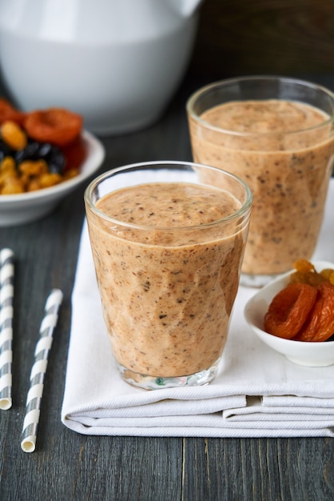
Input: Range to the dried apricot at [53, 126]? Roughly is fine. Reply in plain English.
Output: Its depth is about 77 cm.
Input: Judging from the image, how far is the striped paper straw at [40, 370] from the spot at [287, 66]? Roughly is fine. Reply in plain English.
Output: ~50 cm
Input: What distance separates the striped paper straw at [40, 370] from the camera? Roughly is fine. Reply in plain English.
Output: Roughly 57 cm from the viewpoint.
